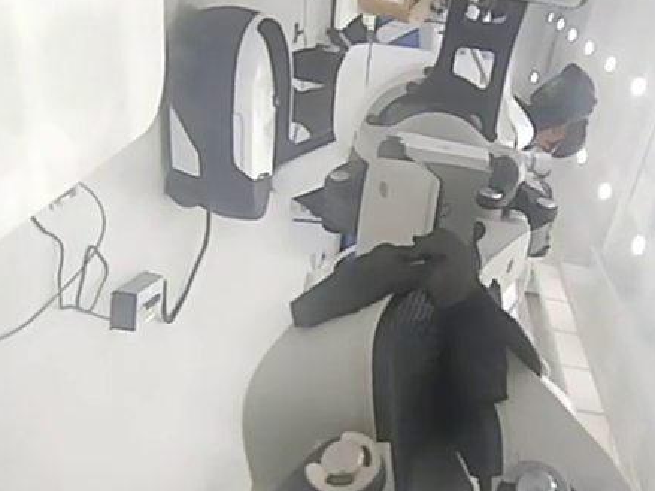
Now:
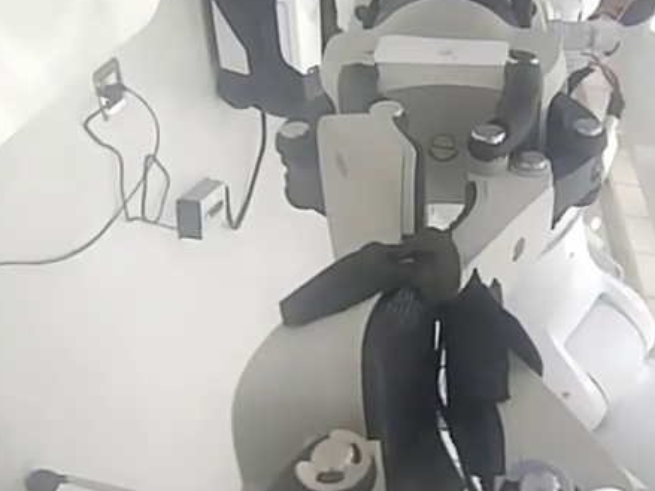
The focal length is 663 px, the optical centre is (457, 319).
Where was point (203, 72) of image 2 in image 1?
[154, 171]
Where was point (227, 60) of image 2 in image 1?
[179, 161]
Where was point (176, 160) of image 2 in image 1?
[118, 252]
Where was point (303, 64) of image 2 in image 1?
[254, 170]
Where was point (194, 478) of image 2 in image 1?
out of view
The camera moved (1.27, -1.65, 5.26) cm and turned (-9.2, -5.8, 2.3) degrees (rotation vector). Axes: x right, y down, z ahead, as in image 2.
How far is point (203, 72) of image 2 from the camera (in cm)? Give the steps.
Same point in image 1: (154, 171)
Lens distortion: small
With the camera's turn undone = (154, 171) rotated by (9.2, 5.8, -2.3) degrees = (212, 74)
Shift in x = 212 - 203 = 9 px, too small to triangulate
Depth by eye ~ 215.3 cm
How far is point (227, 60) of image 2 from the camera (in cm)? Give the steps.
Same point in image 1: (179, 161)
Lens distortion: small
With the camera's turn undone = (179, 161) rotated by (9.2, 5.8, -2.3) degrees = (235, 62)
Shift in x = 235 - 227 = 8 px, too small to triangulate
Depth by eye ~ 222.4 cm
